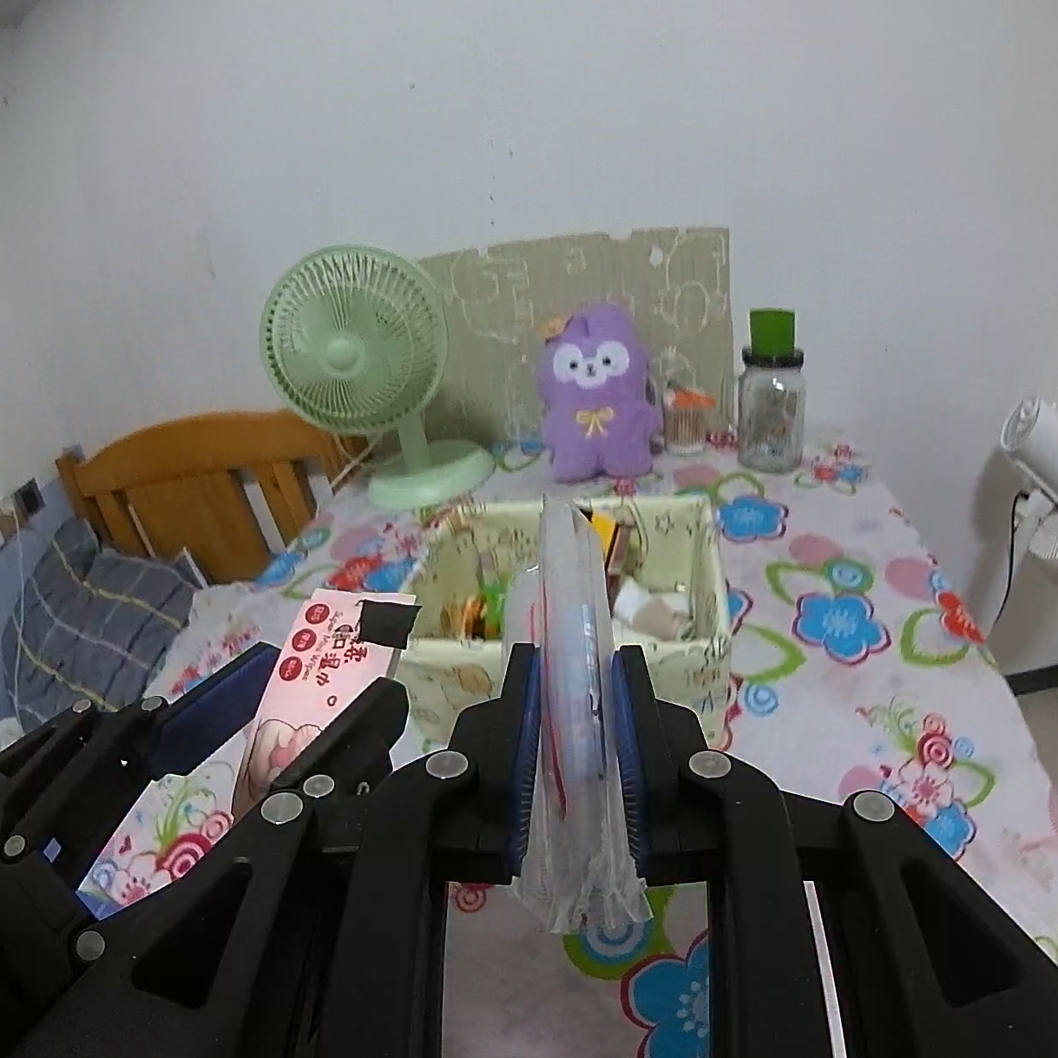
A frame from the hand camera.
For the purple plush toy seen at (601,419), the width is 13 cm.
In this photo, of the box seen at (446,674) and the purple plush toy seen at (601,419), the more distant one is the purple plush toy.
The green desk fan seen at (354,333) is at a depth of 48 cm.
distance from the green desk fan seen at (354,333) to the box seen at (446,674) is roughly 37 cm
